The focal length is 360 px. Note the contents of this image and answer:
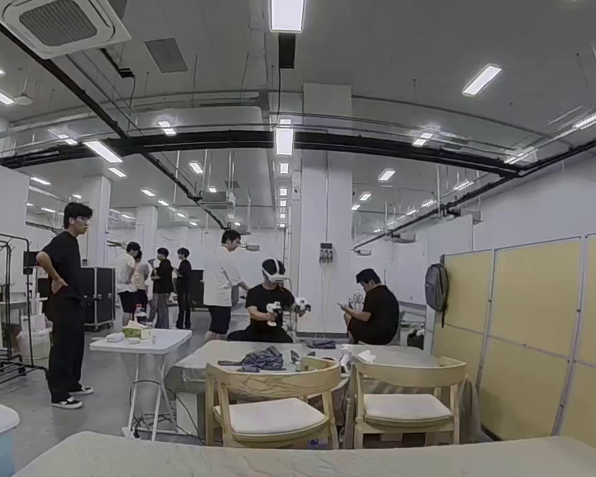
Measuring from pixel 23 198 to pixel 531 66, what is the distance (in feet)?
32.18

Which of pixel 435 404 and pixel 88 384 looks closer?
pixel 435 404

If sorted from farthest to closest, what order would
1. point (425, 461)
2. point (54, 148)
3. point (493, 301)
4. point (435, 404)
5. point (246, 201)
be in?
point (246, 201)
point (54, 148)
point (493, 301)
point (435, 404)
point (425, 461)

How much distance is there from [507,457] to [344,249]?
6154 mm

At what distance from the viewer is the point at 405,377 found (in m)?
1.44

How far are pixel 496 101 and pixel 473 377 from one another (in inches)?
273.96

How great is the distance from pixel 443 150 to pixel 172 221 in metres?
6.46

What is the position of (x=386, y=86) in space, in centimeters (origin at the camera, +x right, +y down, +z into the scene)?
(191.5, -334.6, 738.9)

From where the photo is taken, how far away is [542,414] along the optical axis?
163.1 centimetres

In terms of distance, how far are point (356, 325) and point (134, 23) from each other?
230.07 inches

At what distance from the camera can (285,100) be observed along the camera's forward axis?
790.4cm

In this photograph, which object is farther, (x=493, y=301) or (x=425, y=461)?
(x=493, y=301)

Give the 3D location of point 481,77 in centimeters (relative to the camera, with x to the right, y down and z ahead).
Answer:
(353.6, -328.5, 615.8)

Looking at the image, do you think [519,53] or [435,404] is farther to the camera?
[519,53]

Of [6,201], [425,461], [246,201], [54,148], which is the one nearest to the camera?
[425,461]

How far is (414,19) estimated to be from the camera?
16.527 ft

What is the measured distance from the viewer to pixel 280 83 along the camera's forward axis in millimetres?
7230

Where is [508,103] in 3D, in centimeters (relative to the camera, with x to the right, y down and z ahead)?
(470.1, -324.0, 706.4)

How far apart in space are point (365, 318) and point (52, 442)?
303.4 cm

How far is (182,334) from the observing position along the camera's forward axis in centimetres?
204.8

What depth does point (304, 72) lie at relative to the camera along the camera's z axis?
7.11 m

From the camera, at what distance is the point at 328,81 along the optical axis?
24.307 feet

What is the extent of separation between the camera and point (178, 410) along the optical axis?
2.07m
